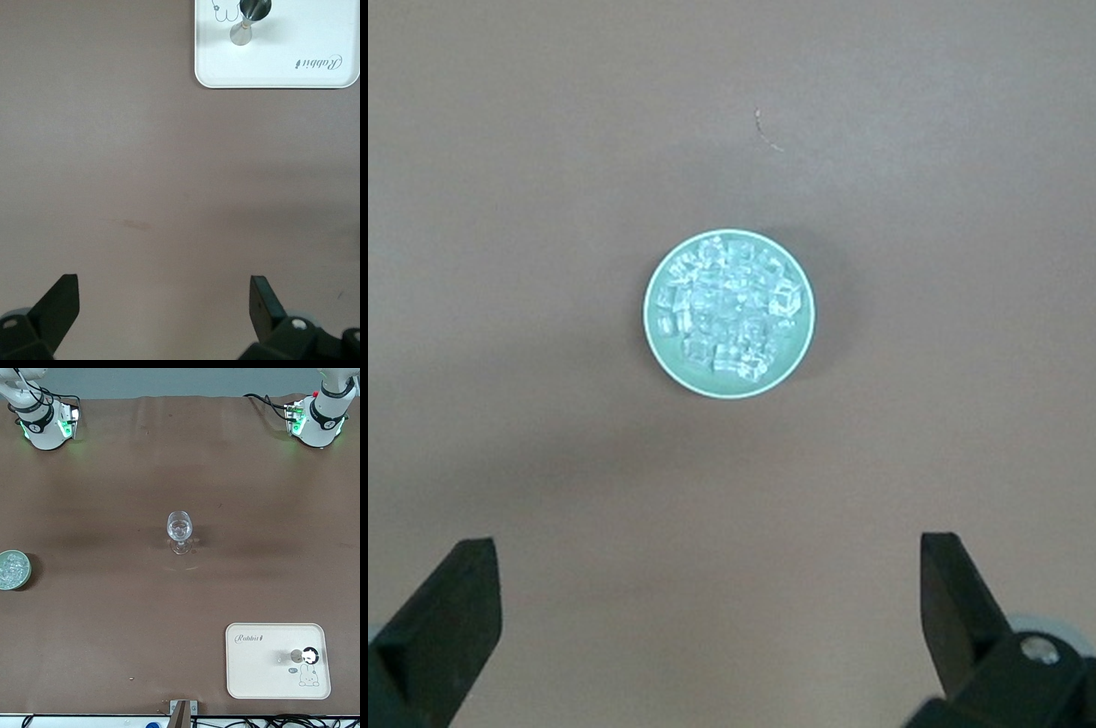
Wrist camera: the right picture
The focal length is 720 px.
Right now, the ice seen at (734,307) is 42 cm from the gripper tips.
